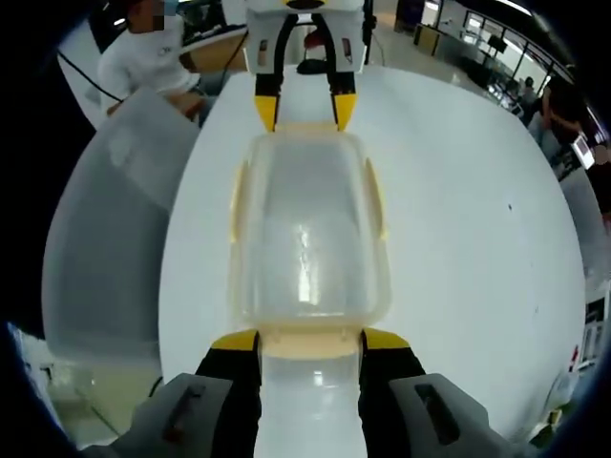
i need the depth for the spot at pixel (453, 310)
a) 19.1cm
b) 32.7cm
Answer:
a
How much distance separates the camera from the spot at pixel (321, 97)?
a) 33.9cm
b) 49.1cm
c) 71.1cm
d) 23.4cm
Answer:
a
The spot at pixel (368, 337) and the spot at pixel (246, 141): which one is nearer to the camera?
a) the spot at pixel (368, 337)
b) the spot at pixel (246, 141)
Answer:
a
Can you tell me whether the spot at pixel (182, 277) or the spot at pixel (310, 405) is closer to the camera?
a) the spot at pixel (182, 277)
b) the spot at pixel (310, 405)
Answer:
b
camera to the spot at pixel (201, 316) distance pls
a) 31.9cm
b) 20.2cm
Answer:
b
